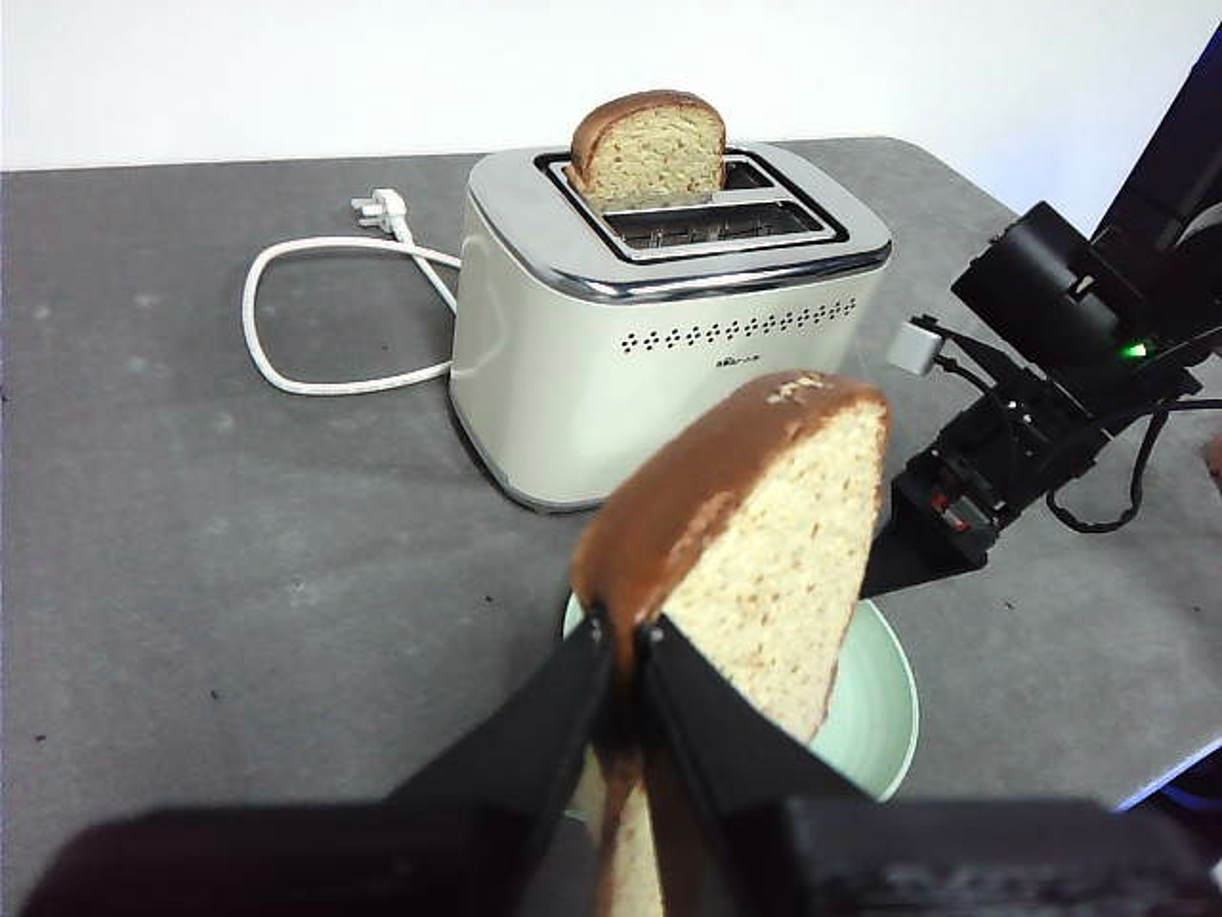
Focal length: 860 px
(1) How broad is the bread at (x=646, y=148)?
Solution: roughly 6.1 centimetres
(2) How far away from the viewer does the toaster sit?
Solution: roughly 44.0 centimetres
